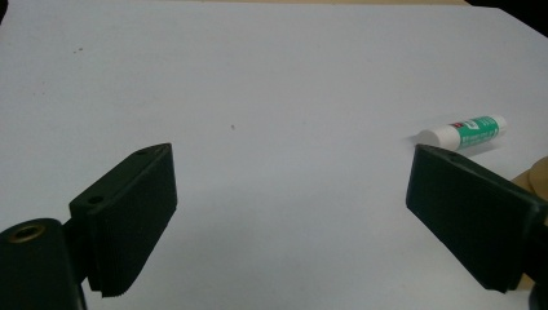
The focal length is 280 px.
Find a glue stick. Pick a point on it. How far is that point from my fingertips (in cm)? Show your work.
Where the fingertips would meet: at (299, 160), depth ≈ 11.2 cm
Glue stick: at (472, 132), depth ≈ 25.3 cm
Forward = object depth - fingertip depth = 25.3 - 11.2 = 14.1 cm
Right of the fingertips ≈ 17.1 cm
Down from the fingertips ≈ -2.3 cm
Distance = sqrt(forward^2 + right^2 + down^2) = sqrt(14.1^2 + 17.1^2 + (-2.3)^2) = 22.3 cm
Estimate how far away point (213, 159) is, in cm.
21.3
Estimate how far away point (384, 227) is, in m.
0.203
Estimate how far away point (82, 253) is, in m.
0.062
